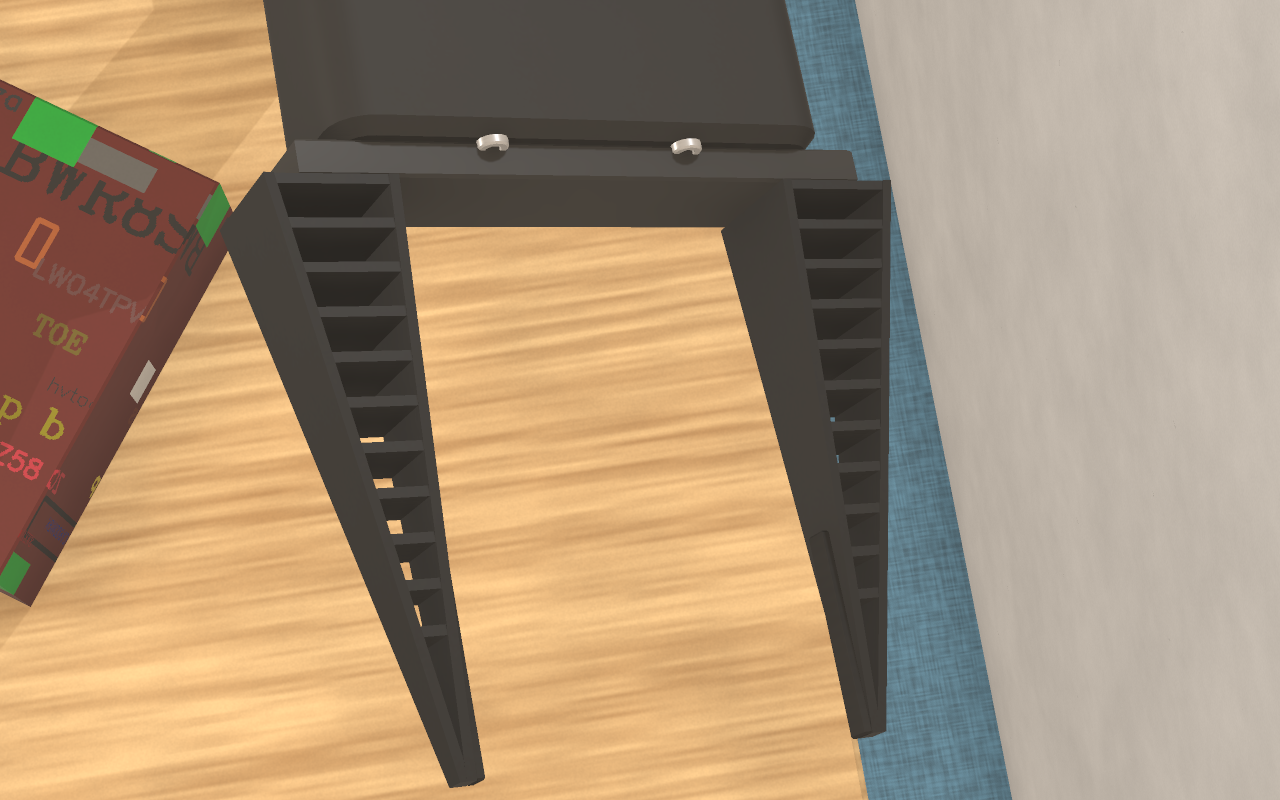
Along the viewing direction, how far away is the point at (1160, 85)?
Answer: 84.0cm
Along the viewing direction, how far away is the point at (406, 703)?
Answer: 68.6cm
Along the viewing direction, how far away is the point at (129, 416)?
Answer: 69.8cm
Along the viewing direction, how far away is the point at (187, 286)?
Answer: 69.5cm
